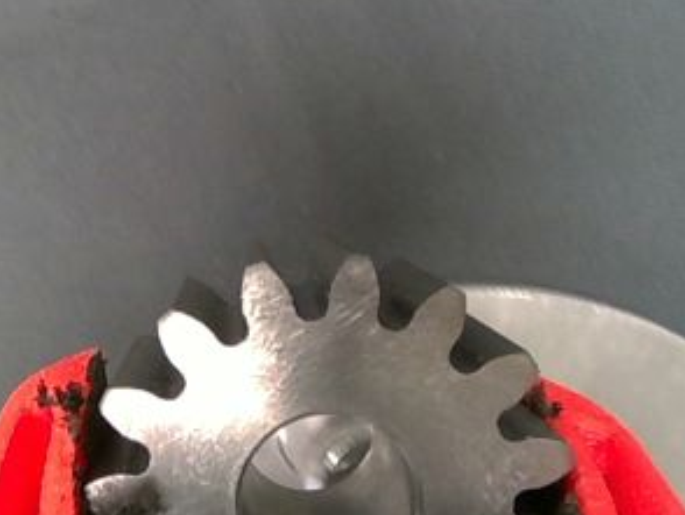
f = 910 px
By my estimate, the spot at pixel column 294, row 45 is 14 cm from the camera.
The depth of the smaller gear @ column 322, row 509 is 9 cm.
The actual distance between the spot at pixel column 541, row 140 and the smaller gear @ column 322, row 509 is close to 8 cm.
The spot at pixel column 502, row 127 lies at roughly 15 cm from the camera.
The spot at pixel column 283, row 26 has a depth from the camera of 14 cm.
The direct distance between the spot at pixel column 348, row 82 and the spot at pixel column 71, row 467 works out to 8 cm.
In this photo, of the spot at pixel column 541, row 140 and the spot at pixel column 71, row 467, the one closer to the camera is the spot at pixel column 71, row 467.
